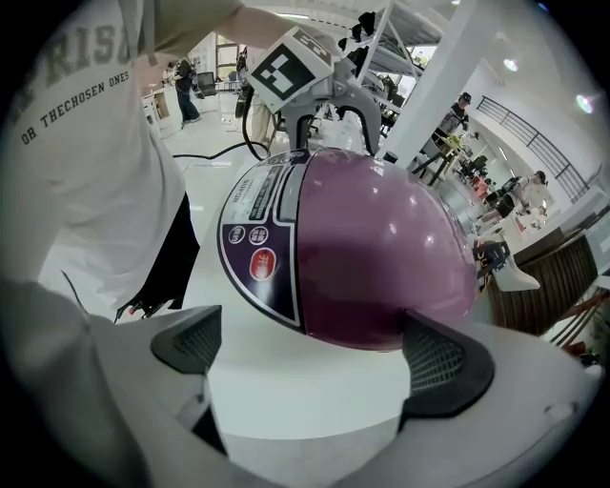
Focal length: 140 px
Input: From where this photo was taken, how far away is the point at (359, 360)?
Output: Depth: 25.0 cm.
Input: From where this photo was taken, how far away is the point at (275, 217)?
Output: Depth: 11.5 cm.
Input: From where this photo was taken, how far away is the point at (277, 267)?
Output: Depth: 9.8 cm.
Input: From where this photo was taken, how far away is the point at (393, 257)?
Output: Depth: 9.6 cm.
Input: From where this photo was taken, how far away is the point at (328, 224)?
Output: Depth: 10.8 cm.
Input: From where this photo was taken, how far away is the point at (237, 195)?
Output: Depth: 13.6 cm.
